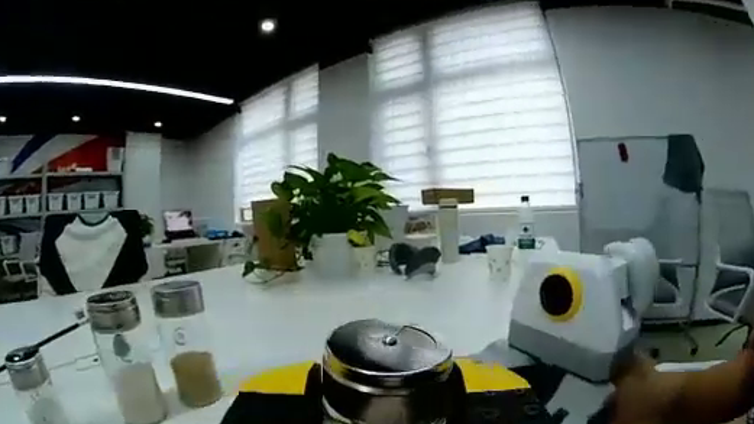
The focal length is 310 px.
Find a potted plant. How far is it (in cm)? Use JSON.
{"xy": [337, 203], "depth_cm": 83.9}
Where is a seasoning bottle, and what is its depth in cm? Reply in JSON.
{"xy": [177, 301], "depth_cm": 22.3}
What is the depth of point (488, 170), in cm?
222.8
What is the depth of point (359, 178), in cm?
90.1
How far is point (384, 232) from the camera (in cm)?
100.6
